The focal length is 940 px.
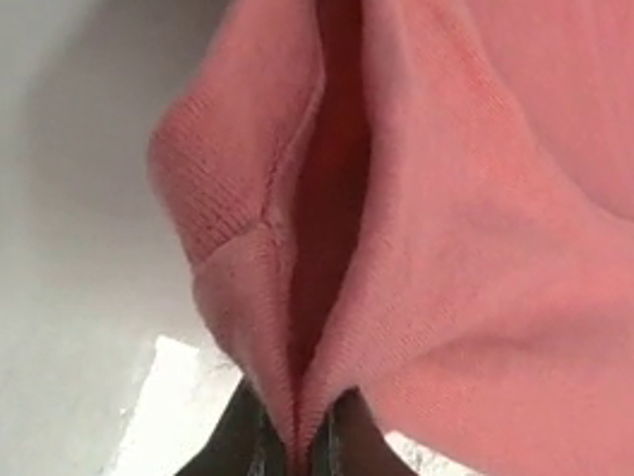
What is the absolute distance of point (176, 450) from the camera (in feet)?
0.695

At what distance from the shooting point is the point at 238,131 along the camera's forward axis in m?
0.145

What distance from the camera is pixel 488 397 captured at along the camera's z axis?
262 millimetres

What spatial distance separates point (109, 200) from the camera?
190mm

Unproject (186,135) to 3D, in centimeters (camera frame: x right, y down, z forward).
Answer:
(-1.9, -1.5, 14.0)

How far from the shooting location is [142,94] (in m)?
0.191

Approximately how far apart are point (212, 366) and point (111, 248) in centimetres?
4.0

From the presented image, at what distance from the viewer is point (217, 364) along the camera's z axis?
0.216m

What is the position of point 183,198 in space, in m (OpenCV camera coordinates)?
(-0.020, -0.006, 0.141)

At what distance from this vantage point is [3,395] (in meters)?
0.181

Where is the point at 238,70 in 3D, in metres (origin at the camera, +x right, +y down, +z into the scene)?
(-0.012, -0.026, 0.147)

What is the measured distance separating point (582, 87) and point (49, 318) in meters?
0.176

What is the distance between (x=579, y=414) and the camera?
0.968 ft

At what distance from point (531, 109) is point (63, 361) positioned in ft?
0.487

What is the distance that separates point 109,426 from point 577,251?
0.480ft

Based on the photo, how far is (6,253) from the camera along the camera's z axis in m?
0.177

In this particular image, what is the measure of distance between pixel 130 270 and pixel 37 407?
0.110ft
